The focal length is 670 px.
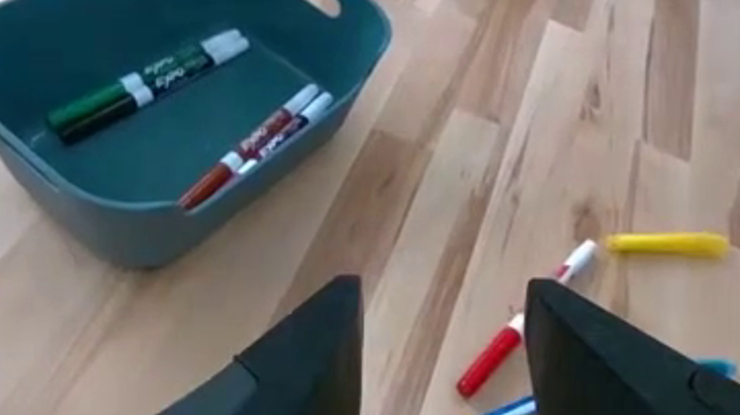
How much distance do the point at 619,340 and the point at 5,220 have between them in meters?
0.347

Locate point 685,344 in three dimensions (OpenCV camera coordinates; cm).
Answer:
(18.7, 8.1, 38.7)

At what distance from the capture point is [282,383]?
69 mm

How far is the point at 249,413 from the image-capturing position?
0.206 ft

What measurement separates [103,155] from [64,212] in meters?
0.076

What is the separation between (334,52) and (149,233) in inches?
7.04

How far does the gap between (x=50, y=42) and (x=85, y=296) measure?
0.456ft

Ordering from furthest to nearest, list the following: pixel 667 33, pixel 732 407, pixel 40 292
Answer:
pixel 667 33
pixel 40 292
pixel 732 407

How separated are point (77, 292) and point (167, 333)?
0.164ft

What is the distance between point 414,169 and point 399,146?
0.019 m

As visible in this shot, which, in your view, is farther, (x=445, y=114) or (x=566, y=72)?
(x=566, y=72)

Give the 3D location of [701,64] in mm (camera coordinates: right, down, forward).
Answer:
(286, -123, 558)

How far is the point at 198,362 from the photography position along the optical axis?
327 millimetres

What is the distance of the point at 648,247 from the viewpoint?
418 millimetres

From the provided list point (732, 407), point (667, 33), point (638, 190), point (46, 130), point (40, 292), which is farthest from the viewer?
point (667, 33)

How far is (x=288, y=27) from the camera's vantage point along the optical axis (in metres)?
0.438

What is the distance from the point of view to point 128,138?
1.280ft

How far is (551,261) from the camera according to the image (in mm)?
403

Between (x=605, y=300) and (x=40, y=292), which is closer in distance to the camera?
(x=40, y=292)

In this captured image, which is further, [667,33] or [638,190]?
[667,33]

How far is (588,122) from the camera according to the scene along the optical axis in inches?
19.12

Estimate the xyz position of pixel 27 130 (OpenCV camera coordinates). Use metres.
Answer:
(-0.188, -0.043, 0.371)

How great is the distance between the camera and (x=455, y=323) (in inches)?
14.40
